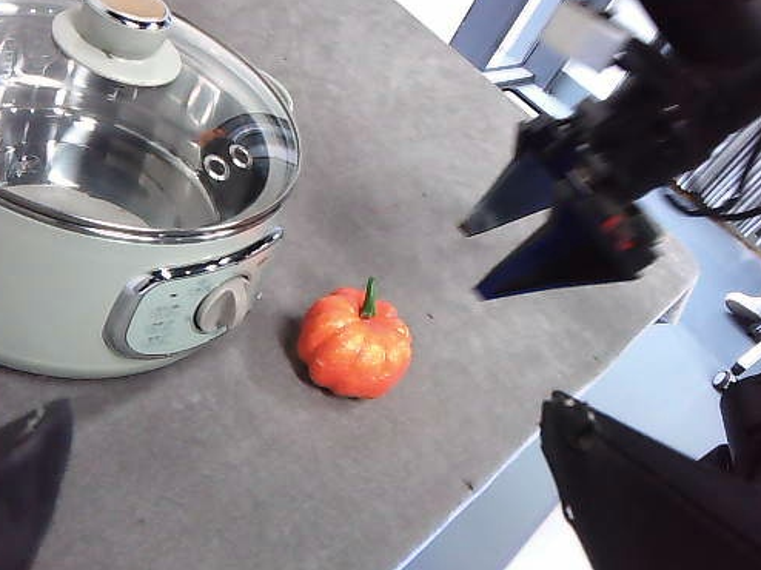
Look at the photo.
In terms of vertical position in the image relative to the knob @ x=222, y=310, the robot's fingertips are further down.
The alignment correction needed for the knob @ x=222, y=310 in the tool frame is 5.0 centimetres to the left and 8.7 centimetres down.
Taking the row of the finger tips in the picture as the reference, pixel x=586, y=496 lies below it.
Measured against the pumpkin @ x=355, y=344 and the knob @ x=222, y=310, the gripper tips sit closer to the knob.
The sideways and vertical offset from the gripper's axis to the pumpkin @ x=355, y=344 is 3.1 centimetres to the right and 14.1 centimetres down.
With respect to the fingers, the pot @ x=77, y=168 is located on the left.
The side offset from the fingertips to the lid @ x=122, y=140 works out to 12.9 centimetres to the left.
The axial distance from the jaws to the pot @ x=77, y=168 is 38.3 centimetres.
